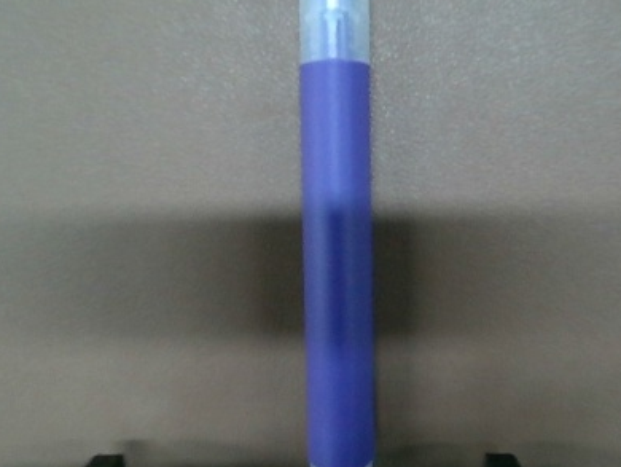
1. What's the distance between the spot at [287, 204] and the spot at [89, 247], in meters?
0.048
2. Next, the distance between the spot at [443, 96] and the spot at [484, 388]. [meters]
0.069
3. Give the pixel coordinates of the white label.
No white label visible
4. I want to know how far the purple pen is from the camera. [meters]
0.127
